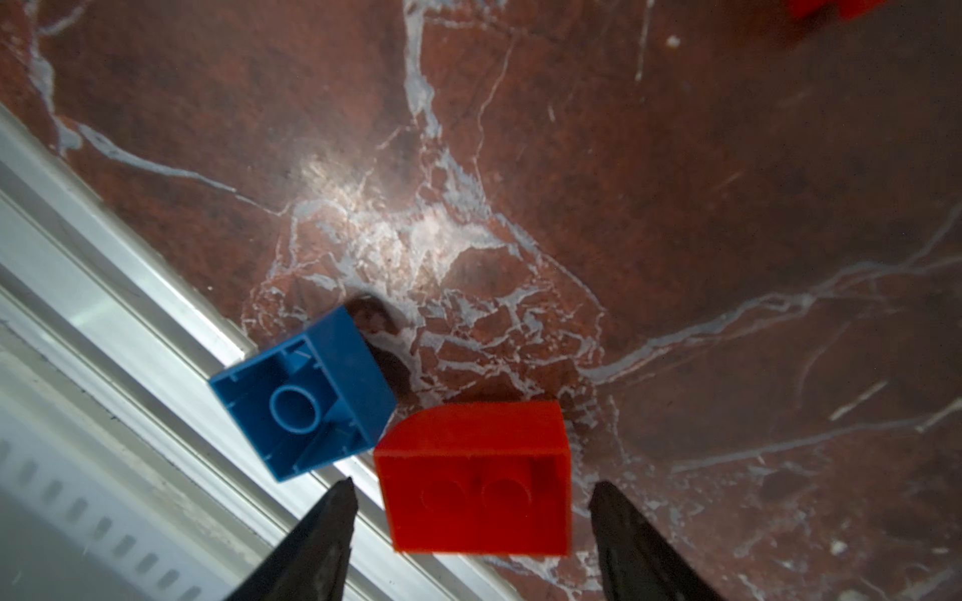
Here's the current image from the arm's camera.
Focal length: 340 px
### If I slice the image with a vertical cut through the gripper, which piece, left or right, would contain the marble?
A) right B) left
A

### If this photo were rotated a quarter turn counterclockwise, would the marble end up below or above the red lego brick at (472, 464)?
A) above B) below
A

### If I poke the blue lego at (308, 401) on its left side, will it slide toward the centre of the photo?
A) yes B) no
A

### From this camera angle, which side of the red lego brick at (472, 464) should you search to find the blue lego at (308, 401): left or right?
A) left B) right
A

